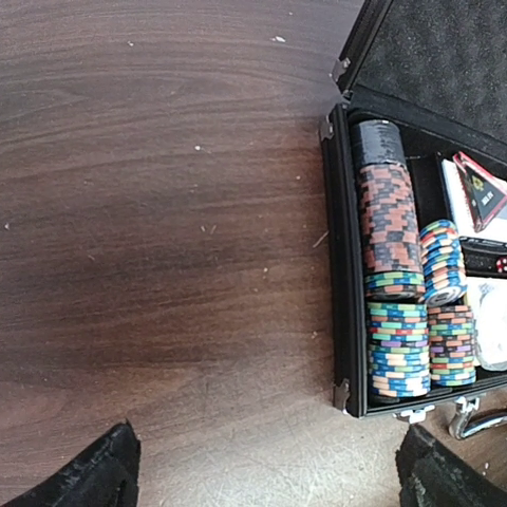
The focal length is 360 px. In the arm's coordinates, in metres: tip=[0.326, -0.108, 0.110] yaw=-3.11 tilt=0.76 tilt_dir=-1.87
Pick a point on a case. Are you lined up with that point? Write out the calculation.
Case: at (484, 78)
Spot straight below the gripper: (214, 408)
Error right in the picture ≈ 0.186 m
Error up in the picture ≈ 0.233 m
Picture right, in the arm's axes = (cos(yaw), sin(yaw)) = (cos(-3.11), sin(-3.11)) = (-1.000, -0.032)
Picture up, in the arm's axes = (-sin(yaw), cos(yaw)) = (0.032, -1.000)
Move = error right × picture right + error up × picture up = 0.186 × (-1.000, -0.032) + 0.233 × (0.032, -1.000) = (-0.179, -0.239) m
Target = tip + move = (0.326, -0.108) + (-0.179, -0.239) = (0.147, -0.347) m
Length of the move = √((-0.179)² + (-0.239)²) = 0.299 m
Lined up (within 0.02 m)? 0.299 ≥ 0.02, so no
